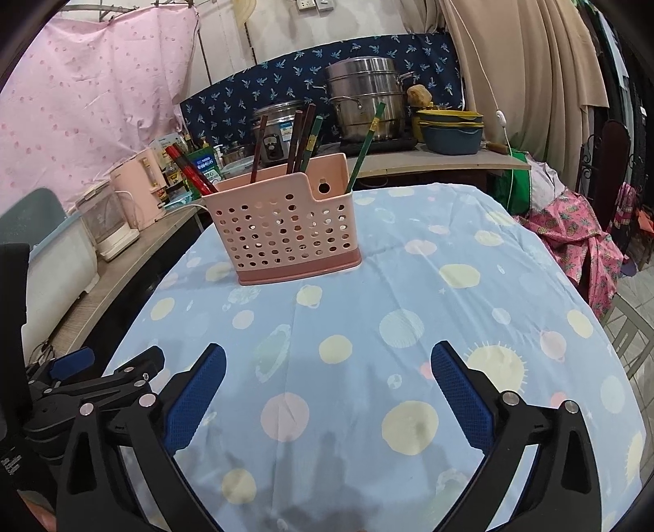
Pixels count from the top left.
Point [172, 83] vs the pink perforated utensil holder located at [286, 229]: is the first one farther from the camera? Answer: yes
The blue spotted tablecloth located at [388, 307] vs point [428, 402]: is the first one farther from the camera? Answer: yes
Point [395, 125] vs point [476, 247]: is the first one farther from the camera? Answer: yes
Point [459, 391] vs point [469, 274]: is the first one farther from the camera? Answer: no
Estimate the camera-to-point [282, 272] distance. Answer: Point [282, 272] sits about 34.7 cm away.
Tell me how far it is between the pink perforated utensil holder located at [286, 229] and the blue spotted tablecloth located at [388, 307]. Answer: It comes to 15.3 cm.
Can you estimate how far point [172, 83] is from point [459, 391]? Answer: My estimate is 152.5 cm.
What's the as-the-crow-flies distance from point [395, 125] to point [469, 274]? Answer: My estimate is 71.8 cm.
